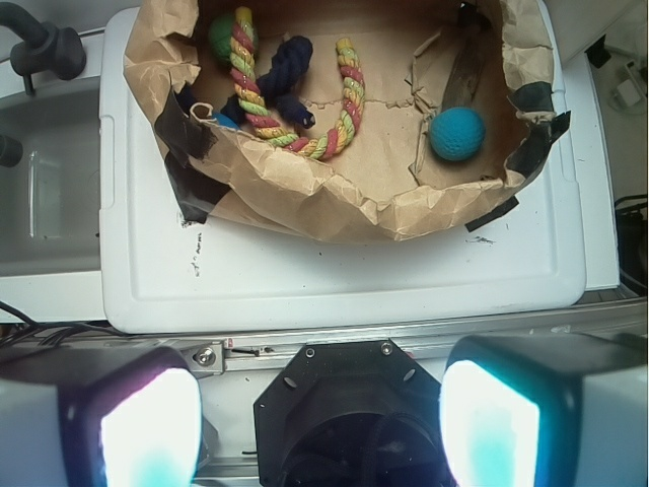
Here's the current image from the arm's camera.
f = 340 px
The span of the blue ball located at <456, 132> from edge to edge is 4.1 cm.
